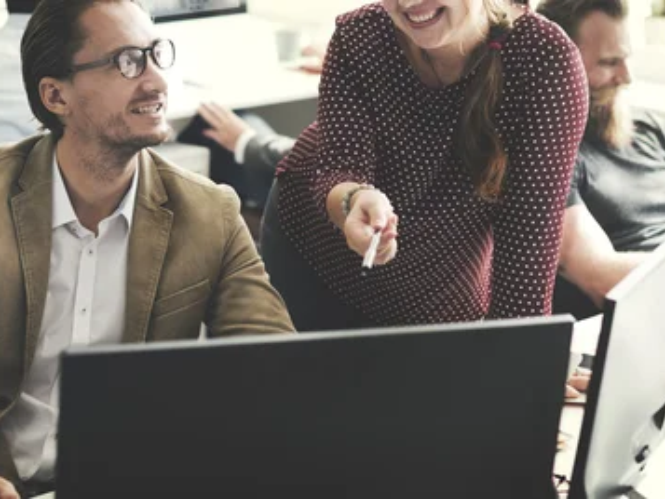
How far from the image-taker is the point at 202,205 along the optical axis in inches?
76.1

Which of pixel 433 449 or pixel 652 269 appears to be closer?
pixel 433 449

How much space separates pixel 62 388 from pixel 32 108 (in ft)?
3.11

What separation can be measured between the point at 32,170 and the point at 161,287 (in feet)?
0.77

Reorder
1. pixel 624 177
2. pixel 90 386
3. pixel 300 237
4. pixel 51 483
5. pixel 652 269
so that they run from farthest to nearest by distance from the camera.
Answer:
pixel 624 177, pixel 300 237, pixel 51 483, pixel 652 269, pixel 90 386

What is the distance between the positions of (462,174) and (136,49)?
54cm

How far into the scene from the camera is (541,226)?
202cm

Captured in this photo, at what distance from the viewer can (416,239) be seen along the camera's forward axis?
217 centimetres

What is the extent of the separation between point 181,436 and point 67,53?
0.90 m

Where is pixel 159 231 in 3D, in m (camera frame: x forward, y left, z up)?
(1.89, 0.24, 0.02)

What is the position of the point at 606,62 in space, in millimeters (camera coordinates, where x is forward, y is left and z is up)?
(2675, -532, 364)

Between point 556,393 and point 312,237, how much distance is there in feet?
3.52

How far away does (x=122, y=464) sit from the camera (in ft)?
3.67

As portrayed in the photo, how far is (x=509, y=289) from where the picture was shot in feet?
6.67

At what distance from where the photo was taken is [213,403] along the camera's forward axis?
113 cm

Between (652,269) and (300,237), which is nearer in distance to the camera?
(652,269)

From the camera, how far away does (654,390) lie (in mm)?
1670

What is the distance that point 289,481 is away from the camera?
47.0 inches

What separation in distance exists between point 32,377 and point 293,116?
9.40 ft

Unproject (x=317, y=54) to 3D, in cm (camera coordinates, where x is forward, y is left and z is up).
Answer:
(474, 5, 67)

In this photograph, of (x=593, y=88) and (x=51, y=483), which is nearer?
(x=51, y=483)

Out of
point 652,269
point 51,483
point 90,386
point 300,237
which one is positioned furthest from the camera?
point 300,237

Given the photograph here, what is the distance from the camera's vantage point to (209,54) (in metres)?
4.76
